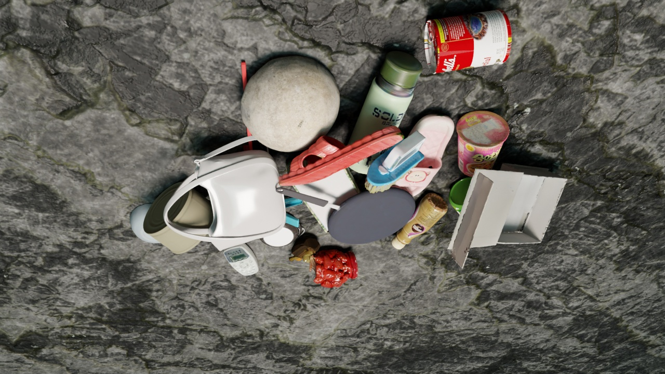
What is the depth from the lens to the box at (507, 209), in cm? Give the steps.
Edges: (455, 261), (567, 180)
Actual size parallel to the image plane ≈ 27.9 cm
Apparent size = √((567 − 455)² + (261 − 180)²) = 138 px
Focal length ≈ 480 px
Distance = focal length × actual size ÷ apparent size = 480 × 27.9 ÷ 138 = 97.0 cm
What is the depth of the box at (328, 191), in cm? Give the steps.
Edges: (294, 185), (328, 231)
Actual size parallel to the image plane ≈ 12.0 cm
Apparent size = √((328 − 294)² + (231 − 185)²) = 57 px
Distance = focal length × actual size ÷ apparent size = 480 × 12.0 ÷ 57 = 101.1 cm
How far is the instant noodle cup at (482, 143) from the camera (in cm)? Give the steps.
Edges: (471, 111), (471, 176)
Actual size parallel to the image plane ≈ 13.0 cm
Apparent size = 176 − 111 = 65 px
Distance = focal length × actual size ÷ apparent size = 480 × 13.0 ÷ 65 = 96.0 cm
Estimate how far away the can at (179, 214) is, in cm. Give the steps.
Edges: (198, 192), (160, 243)
Actual size parallel to the image plane ≈ 12.8 cm
Apparent size = √((198 − 160)² + (243 − 192)²) = 64 px
Distance = focal length × actual size ÷ apparent size = 480 × 12.8 ÷ 64 = 96.0 cm
